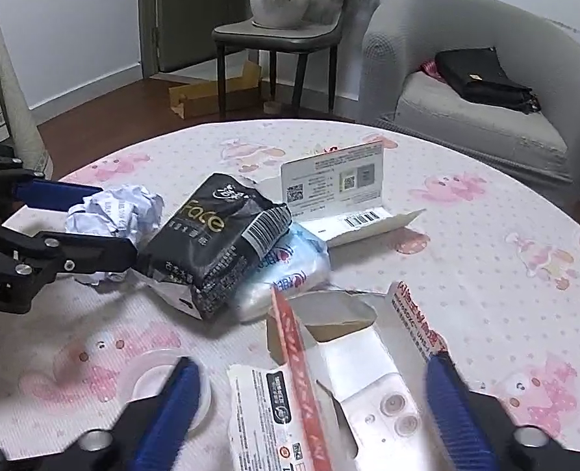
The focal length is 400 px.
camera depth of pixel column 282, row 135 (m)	0.36
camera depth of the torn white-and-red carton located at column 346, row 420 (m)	0.13
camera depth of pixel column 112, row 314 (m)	0.19
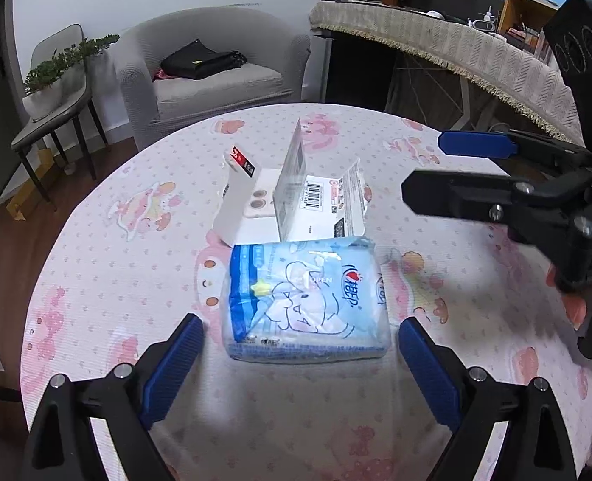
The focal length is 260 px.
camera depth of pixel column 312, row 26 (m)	1.15
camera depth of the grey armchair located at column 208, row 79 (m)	0.81
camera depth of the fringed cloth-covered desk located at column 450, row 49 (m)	0.57
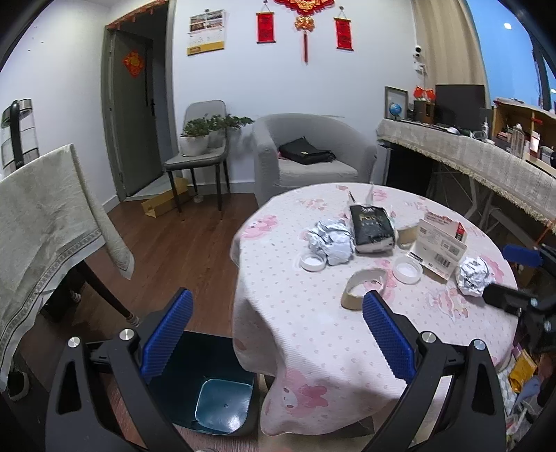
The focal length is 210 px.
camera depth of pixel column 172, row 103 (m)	1.42
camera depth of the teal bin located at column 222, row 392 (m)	0.50
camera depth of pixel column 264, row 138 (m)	1.04
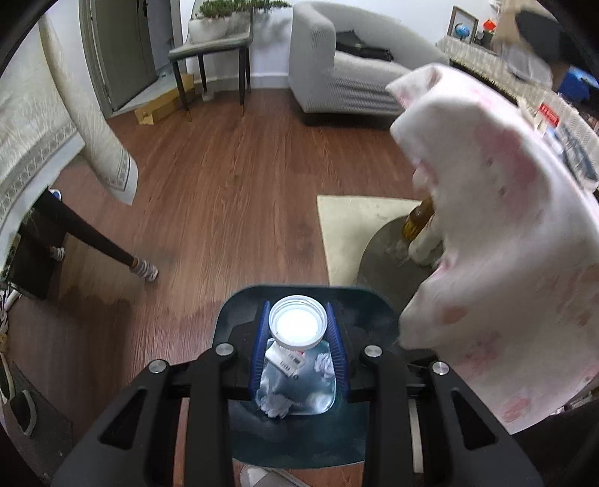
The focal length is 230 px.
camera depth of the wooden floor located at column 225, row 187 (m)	0.75
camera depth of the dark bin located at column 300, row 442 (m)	0.34
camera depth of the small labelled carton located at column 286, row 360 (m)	0.46
